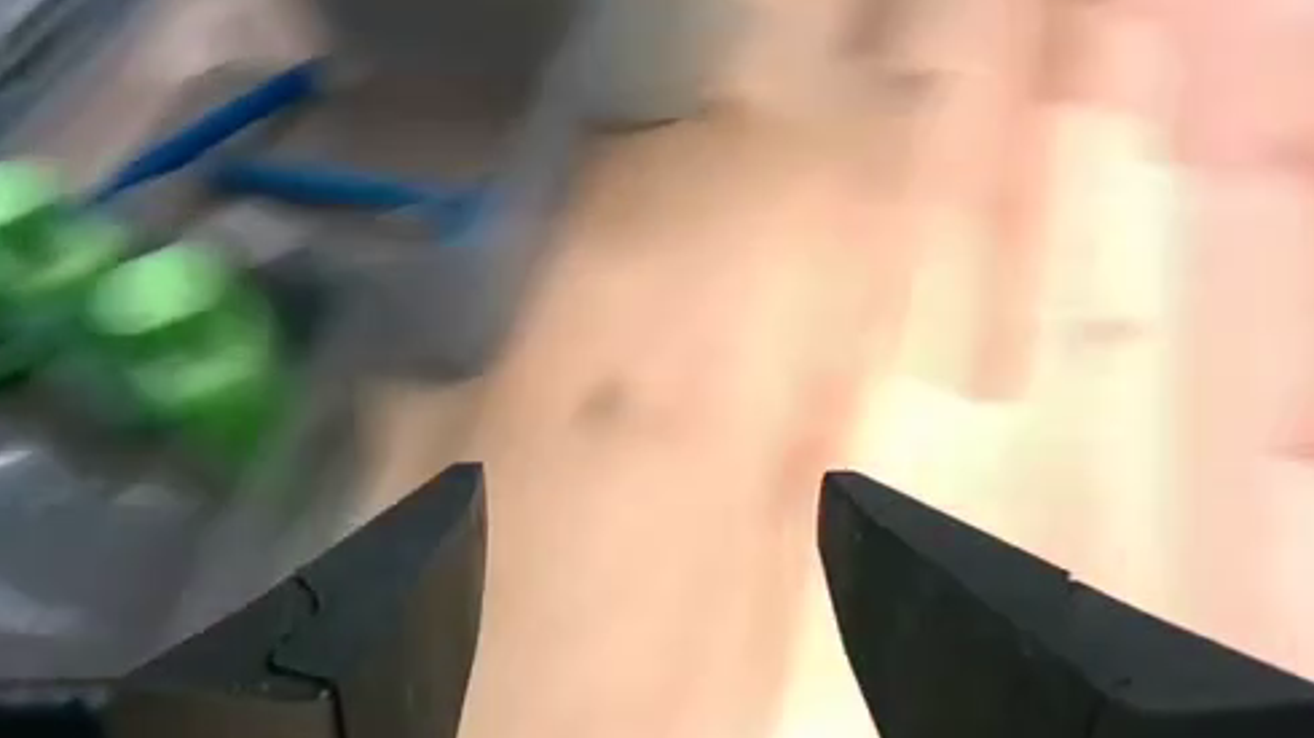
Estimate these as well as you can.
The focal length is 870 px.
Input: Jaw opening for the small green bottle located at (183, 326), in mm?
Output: 36 millimeters.
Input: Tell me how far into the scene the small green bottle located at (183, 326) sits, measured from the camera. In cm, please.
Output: 19.3 centimeters.
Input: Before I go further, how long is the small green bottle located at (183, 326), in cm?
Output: 5.4 centimeters.
